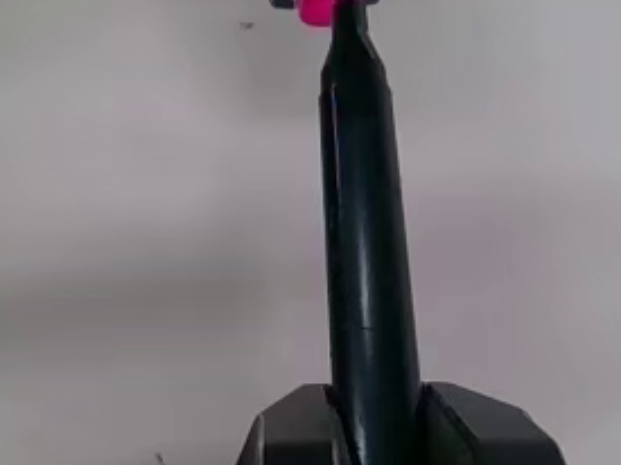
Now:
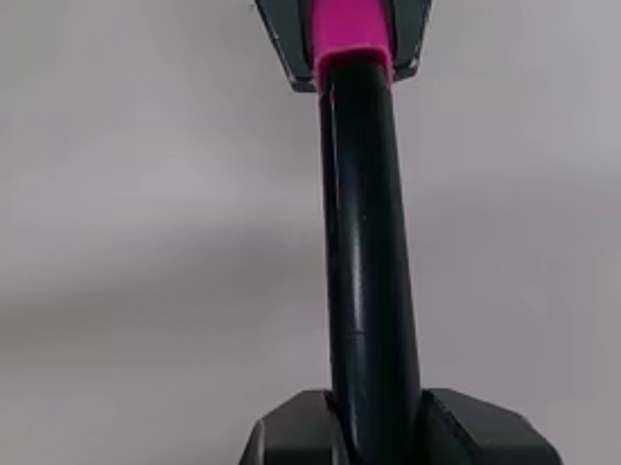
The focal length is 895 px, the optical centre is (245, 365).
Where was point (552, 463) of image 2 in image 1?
on the gripper
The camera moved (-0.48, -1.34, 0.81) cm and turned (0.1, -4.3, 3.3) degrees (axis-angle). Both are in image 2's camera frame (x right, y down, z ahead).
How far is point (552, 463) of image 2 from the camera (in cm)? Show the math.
Match in image 1: it moves with the camera, so can't triangulate
Depth by eye ≈ 7.2 cm
